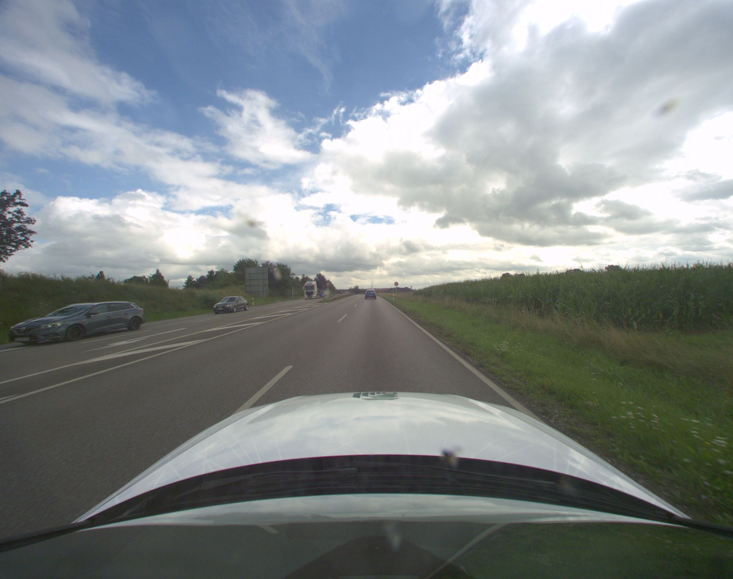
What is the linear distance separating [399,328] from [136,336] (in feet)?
34.3

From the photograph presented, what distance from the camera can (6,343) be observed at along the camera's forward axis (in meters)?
11.2

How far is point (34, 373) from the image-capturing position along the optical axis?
5627 mm

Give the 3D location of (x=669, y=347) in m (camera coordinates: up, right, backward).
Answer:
(-1.14, 5.80, -5.34)

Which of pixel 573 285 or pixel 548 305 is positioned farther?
pixel 548 305

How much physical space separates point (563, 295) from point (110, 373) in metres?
13.9

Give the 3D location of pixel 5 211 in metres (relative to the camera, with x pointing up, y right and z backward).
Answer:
(4.31, -20.92, -15.67)

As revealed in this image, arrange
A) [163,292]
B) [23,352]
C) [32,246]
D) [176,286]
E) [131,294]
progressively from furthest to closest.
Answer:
[176,286]
[163,292]
[131,294]
[32,246]
[23,352]

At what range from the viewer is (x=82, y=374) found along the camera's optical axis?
5.36 meters

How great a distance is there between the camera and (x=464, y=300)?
20966mm

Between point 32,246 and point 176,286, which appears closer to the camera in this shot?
point 32,246

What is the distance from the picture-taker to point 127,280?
2524cm

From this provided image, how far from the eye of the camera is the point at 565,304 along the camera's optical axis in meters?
9.56

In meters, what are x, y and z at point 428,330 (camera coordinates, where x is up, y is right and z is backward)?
(-1.62, 2.19, -10.61)

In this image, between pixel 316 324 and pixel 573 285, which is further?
pixel 316 324

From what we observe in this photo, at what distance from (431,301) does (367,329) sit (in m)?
16.9

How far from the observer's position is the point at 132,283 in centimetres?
2436

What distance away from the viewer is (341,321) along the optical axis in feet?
44.2

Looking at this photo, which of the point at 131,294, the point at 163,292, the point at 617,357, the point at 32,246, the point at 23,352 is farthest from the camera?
the point at 163,292

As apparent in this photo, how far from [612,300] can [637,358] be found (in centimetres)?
503

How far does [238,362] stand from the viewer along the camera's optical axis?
5.95m

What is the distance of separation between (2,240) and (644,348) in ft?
91.0

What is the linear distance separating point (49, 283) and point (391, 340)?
24635 millimetres
